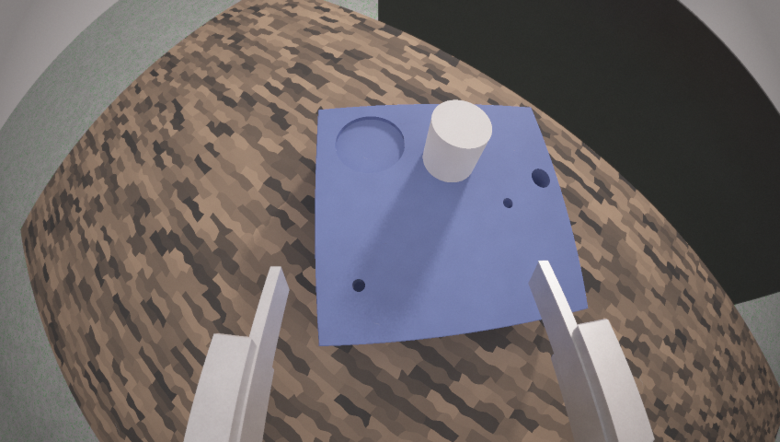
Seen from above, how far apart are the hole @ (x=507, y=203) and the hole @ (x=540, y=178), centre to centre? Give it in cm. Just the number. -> 3.7
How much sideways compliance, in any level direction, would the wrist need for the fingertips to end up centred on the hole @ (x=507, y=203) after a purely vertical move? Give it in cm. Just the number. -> 9.2
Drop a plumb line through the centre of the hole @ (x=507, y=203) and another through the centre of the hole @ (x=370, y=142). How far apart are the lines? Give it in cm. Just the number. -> 10.3
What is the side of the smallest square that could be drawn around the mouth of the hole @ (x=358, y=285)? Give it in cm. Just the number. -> 0.8
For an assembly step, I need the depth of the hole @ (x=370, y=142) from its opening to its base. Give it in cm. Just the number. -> 0.4
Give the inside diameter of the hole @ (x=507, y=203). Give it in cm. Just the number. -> 0.7
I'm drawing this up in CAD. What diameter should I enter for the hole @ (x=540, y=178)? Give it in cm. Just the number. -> 1.6
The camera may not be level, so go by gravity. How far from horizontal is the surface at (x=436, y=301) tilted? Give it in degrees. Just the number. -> 0
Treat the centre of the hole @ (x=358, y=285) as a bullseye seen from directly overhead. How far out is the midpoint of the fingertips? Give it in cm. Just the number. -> 2.6
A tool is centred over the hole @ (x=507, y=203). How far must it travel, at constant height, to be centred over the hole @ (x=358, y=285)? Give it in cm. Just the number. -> 11.2
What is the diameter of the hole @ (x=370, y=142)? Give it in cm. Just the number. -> 4.9
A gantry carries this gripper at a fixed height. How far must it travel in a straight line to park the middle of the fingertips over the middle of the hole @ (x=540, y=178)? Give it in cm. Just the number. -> 13.0
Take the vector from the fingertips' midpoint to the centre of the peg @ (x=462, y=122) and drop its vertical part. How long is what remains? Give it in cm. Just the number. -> 9.6
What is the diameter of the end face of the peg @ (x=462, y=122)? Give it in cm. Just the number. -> 3.7
